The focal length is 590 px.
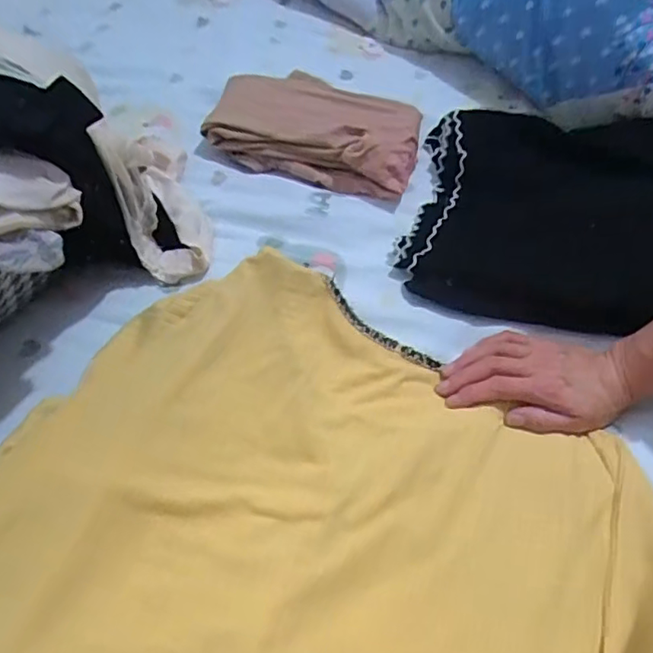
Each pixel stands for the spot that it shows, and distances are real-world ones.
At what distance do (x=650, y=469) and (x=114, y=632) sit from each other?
43.8 cm

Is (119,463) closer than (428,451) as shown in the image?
Yes

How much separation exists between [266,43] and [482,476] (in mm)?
679

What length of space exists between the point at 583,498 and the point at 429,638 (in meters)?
0.175

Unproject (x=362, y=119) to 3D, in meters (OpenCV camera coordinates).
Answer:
(0.044, -0.255, 0.723)

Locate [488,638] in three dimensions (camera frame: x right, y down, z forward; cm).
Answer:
(11.4, 21.8, 41.2)

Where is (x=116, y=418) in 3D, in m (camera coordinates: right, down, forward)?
(-0.168, 0.074, 0.470)

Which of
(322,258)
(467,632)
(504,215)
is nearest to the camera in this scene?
(467,632)

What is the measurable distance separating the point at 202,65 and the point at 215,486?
64.6 centimetres

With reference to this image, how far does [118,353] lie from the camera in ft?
1.666

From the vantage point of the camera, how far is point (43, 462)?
17.09 inches

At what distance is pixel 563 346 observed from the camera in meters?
0.566

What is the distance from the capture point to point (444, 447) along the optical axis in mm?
503

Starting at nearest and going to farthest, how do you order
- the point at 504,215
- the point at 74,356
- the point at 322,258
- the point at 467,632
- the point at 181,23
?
the point at 467,632, the point at 74,356, the point at 322,258, the point at 504,215, the point at 181,23

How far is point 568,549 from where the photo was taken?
454mm

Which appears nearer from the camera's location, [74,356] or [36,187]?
[36,187]

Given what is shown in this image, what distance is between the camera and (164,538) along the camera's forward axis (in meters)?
0.432

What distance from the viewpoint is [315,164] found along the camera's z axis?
0.681 m

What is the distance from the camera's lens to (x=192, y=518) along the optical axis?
0.444 m

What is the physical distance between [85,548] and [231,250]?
1.070 feet

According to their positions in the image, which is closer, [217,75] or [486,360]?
[486,360]

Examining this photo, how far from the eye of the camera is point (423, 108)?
89.8cm

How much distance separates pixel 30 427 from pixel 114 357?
0.087 metres
